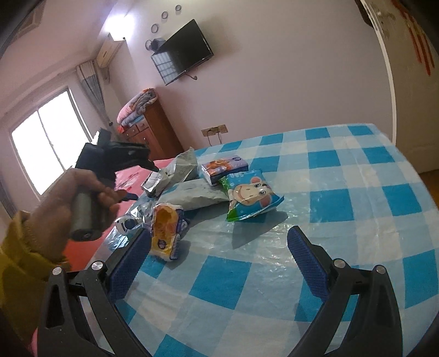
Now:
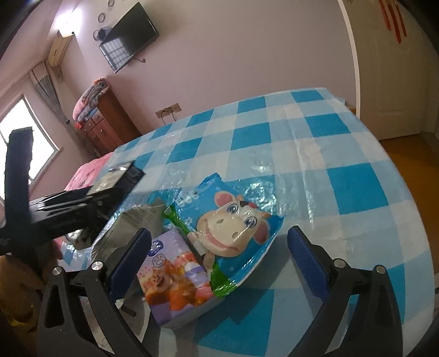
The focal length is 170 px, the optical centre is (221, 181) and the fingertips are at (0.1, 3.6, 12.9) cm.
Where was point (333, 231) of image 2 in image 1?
[389, 226]
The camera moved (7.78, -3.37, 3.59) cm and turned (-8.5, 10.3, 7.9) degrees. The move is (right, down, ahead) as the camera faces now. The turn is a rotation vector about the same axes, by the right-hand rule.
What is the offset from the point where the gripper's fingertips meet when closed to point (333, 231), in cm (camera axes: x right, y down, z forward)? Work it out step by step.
Same point in image 1: (389, 226)
Lens distortion: large, but it mostly cancels out here
Without the rotation = (389, 226) rotated by (8.5, -10.3, -7.9) degrees = (337, 178)
Disparity in y = 178 − 231 = -53 px
Pixels from centre = 178 − 181 = -3 px
Depth = (focal length × move down − pixels from centre × move ahead) / disparity = (170 × (-3.37) − (-3) × 3.59) / (-53) = (-572.9 − (-10.77)) / (-53) = -562.13 / (-53) = 10.6 cm
Right of the camera ≈ 8.7 cm
Down from the camera ≈ 3.8 cm
From the fingertips = (right, down, depth) − fingertips = (8.7, 3.8, 10.6) − (0.1, 3.6, 12.9) = (8.6, 0.2, -2.3) cm
If I closed now, would that point be between the fingertips? no
